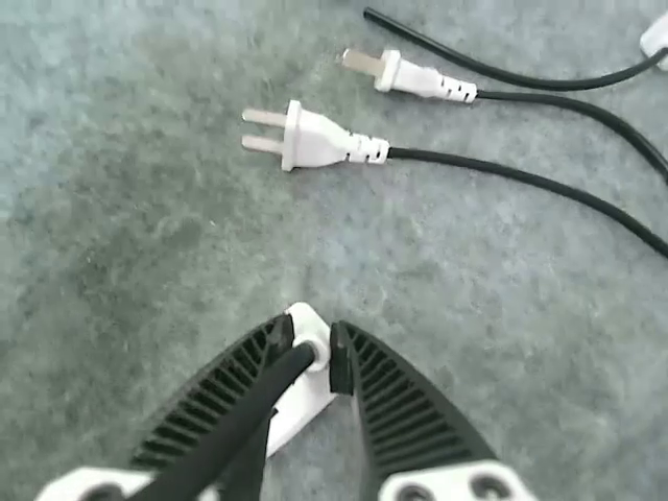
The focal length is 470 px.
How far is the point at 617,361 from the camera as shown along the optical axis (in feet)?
0.53

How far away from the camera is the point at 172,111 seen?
0.17 meters

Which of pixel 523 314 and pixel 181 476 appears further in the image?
pixel 523 314

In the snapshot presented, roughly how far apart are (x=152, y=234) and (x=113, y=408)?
0.189 ft

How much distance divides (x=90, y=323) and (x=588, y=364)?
16.7cm

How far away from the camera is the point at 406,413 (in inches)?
3.66

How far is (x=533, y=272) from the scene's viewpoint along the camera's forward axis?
0.548 ft

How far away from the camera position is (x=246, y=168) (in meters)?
0.17

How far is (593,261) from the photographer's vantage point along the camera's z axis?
16.9cm

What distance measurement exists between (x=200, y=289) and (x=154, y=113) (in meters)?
0.07

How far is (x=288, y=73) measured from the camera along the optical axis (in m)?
0.18

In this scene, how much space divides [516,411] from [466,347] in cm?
2.6

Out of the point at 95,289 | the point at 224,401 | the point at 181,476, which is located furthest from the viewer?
the point at 95,289

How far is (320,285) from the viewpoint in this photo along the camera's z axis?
16.3 cm

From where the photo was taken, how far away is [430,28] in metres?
0.19

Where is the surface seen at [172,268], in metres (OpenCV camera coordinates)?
(-0.054, 0.008, 0.162)

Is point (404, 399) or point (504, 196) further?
point (504, 196)

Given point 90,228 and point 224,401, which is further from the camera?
point 90,228

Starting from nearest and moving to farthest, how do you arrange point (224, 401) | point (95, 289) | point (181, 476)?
point (181, 476)
point (224, 401)
point (95, 289)

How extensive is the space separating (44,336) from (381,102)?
0.14 m

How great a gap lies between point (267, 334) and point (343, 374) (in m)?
0.02

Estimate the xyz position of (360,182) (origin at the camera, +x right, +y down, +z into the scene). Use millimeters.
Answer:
(11, -23, 171)

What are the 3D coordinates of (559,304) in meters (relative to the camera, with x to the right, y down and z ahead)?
(0.080, 0.020, 0.165)
